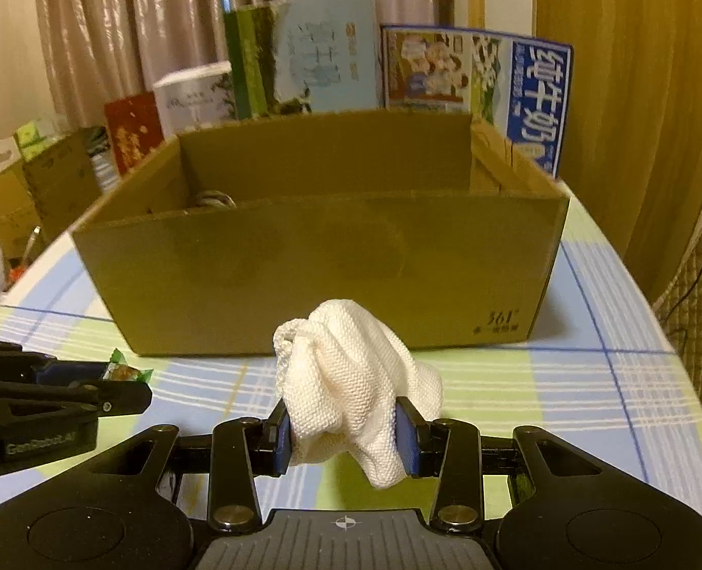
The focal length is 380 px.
Input: Distance of the point at 594,547 from the lens? Tell me briefly.
Output: It's 40 millimetres away.
Input: Distance of the point at 482,108 from the lens? Tell me briefly.
Output: It's 498 millimetres away.
Input: Distance of the point at 167,380 from the lens? Tell me briefly.
Output: It's 276 millimetres away.
Input: Distance of the point at 452,13 from the lens? Tell me briefly.
Output: It's 1093 millimetres away.
